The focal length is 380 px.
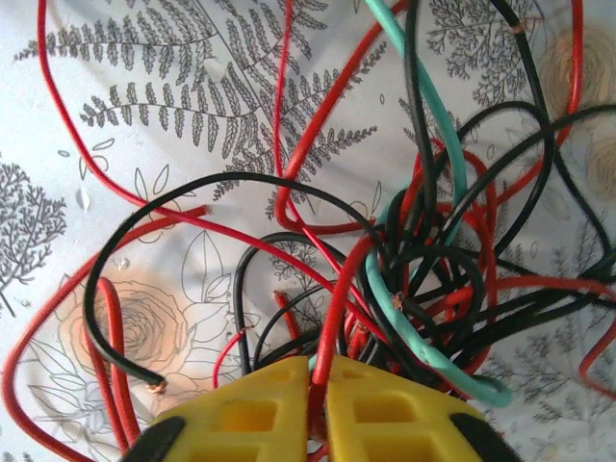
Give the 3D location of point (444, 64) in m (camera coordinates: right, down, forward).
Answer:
(0.048, -0.059, 0.134)

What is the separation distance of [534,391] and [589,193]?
9.3 cm

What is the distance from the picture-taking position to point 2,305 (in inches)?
4.66

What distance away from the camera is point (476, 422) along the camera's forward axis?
2.40 inches

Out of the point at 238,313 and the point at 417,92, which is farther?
the point at 238,313

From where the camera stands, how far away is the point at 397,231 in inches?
4.06

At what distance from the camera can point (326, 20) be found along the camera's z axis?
122mm

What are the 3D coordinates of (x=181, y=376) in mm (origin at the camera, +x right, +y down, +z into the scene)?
(-47, 53, 136)

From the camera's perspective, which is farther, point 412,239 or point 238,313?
point 238,313

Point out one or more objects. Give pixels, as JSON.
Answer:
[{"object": "red strand", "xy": [336, 300]}, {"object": "cables", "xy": [423, 279]}]

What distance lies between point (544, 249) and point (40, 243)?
190 mm

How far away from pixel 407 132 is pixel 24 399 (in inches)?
6.35

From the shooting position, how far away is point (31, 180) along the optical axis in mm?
113

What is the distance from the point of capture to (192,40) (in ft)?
0.378

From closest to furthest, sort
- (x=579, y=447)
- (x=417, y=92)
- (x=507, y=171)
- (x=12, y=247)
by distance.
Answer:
(x=417, y=92) < (x=12, y=247) < (x=507, y=171) < (x=579, y=447)

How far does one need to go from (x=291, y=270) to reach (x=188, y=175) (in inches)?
1.90

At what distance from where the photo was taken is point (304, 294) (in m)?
0.136

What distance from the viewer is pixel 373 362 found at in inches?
4.03
